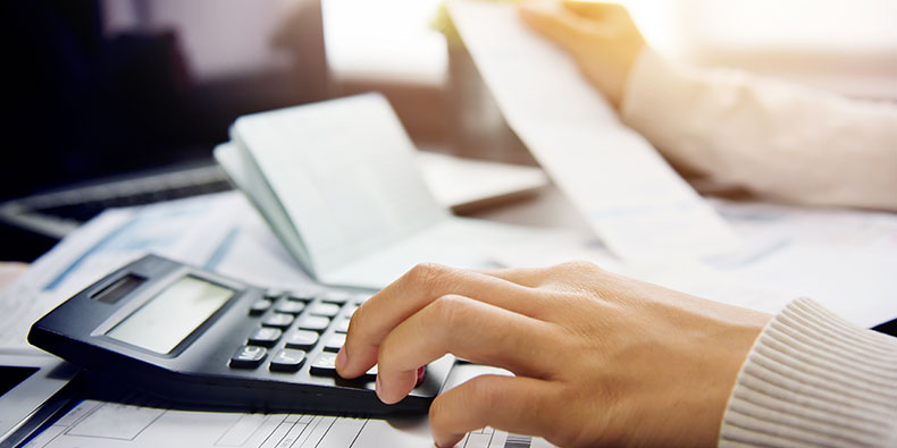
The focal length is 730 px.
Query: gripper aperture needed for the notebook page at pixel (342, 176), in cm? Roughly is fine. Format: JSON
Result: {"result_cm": 10}
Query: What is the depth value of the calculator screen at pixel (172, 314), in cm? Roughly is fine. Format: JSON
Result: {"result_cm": 26}
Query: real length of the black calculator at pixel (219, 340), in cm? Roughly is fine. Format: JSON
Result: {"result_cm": 13}
